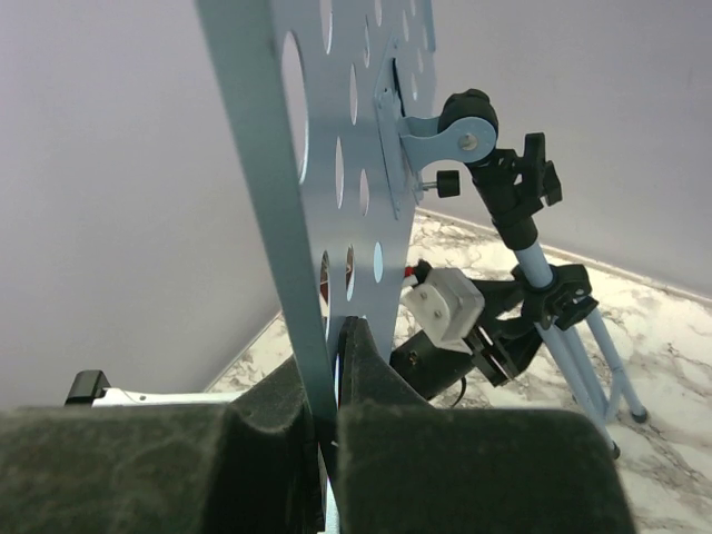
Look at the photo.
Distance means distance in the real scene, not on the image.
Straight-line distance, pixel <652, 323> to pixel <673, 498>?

234mm.

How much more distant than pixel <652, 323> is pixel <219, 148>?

203mm.

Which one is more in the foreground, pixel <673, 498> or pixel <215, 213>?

Pixel <673, 498>.

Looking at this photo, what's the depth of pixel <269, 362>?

883mm.

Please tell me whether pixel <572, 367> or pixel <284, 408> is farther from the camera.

Pixel <572, 367>.

